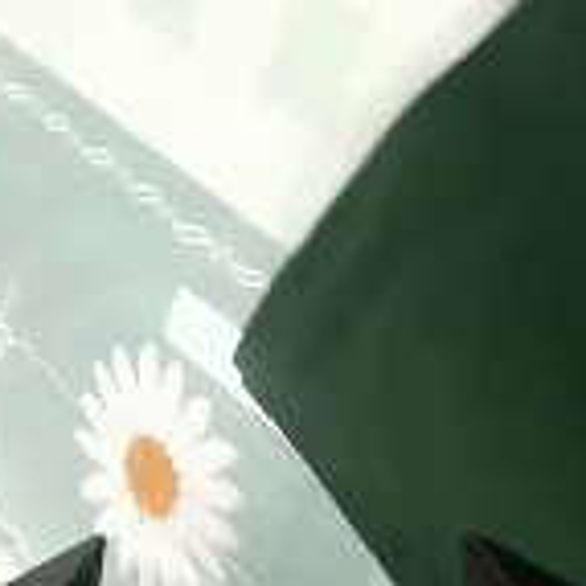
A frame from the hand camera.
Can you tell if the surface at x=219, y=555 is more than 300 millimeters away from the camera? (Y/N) Y.
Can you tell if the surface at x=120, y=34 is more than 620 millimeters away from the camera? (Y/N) N.
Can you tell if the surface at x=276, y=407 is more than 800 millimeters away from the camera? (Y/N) N.
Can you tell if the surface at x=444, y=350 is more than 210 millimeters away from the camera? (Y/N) Y.
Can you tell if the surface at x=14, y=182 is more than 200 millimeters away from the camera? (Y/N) Y.
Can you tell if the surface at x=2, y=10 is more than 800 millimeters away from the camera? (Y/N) N.
